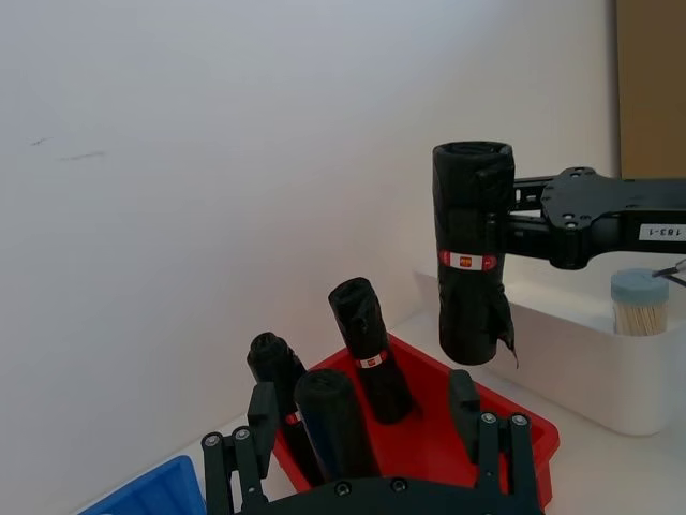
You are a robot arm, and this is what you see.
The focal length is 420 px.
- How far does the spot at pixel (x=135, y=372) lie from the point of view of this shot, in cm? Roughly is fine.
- 47 cm
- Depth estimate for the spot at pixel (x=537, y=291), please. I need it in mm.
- 599 mm
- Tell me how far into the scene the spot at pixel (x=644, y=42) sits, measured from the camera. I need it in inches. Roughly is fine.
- 27 in
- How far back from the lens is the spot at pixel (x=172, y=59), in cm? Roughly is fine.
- 43 cm
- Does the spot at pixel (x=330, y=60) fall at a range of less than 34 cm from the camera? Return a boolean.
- false
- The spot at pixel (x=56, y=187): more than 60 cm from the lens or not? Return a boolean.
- false
